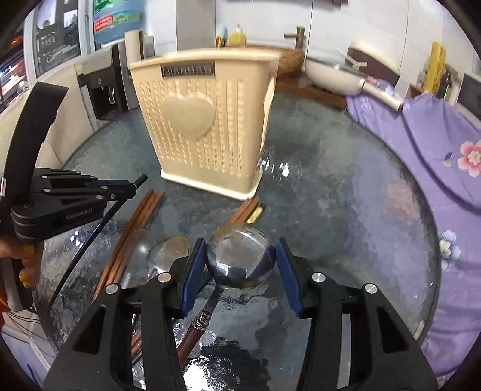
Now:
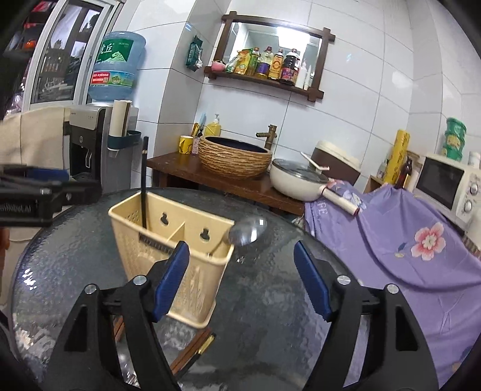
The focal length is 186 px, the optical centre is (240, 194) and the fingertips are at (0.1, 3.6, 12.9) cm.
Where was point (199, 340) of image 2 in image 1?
[247, 208]
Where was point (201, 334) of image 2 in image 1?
[249, 202]
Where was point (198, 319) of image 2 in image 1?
[245, 181]
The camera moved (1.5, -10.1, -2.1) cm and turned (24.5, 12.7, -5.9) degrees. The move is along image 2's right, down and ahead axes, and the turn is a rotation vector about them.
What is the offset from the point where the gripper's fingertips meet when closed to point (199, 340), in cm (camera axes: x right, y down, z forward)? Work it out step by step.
Same point in image 1: (247, 208)
Lens distortion: too large to triangulate
Depth by eye ≈ 19.0 cm
Right of the camera ≈ -5.6 cm
Down from the camera ≈ 20.0 cm
From the fingertips = (right, down, depth) - fingertips = (-5.6, 20.0, 19.0) - (0.1, 3.6, 12.9) = (-5.7, 16.4, 6.1) cm
Is that point where the fingertips would close? no
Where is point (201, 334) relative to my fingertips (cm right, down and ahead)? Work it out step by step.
Same point in image 1: (249, 202)
Lens distortion: too large to triangulate
Depth by eye ≈ 20.1 cm
Right of the camera ≈ -5.4 cm
Down from the camera ≈ 19.6 cm
From the fingertips = (right, down, depth) - fingertips = (-5.4, 19.6, 20.1) - (0.1, 3.6, 12.9) = (-5.5, 16.0, 7.2) cm
Is that point where the fingertips would close? no
